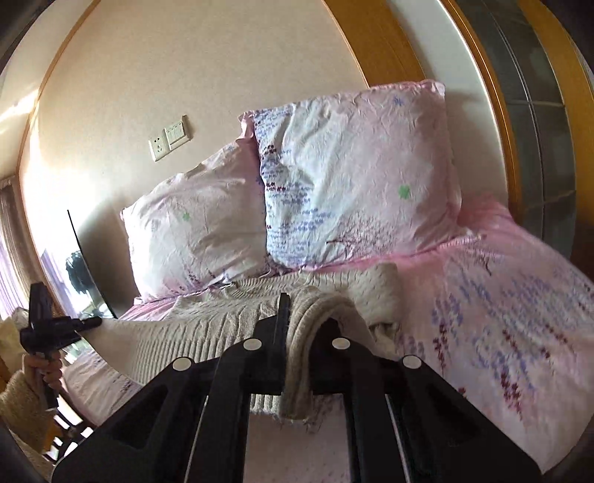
Do you think the point at (x=340, y=72) or the point at (x=161, y=85) is closer to the camera? Return JSON.
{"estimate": "point at (x=340, y=72)"}
what is distance of the point at (x=304, y=197) to the camera
Report lengths in millimeters. Return JSON.
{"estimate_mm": 475}
How much is the distance from the point at (x=429, y=345) to the point at (x=295, y=64) (millimeters)? Return JSON.
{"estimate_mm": 664}
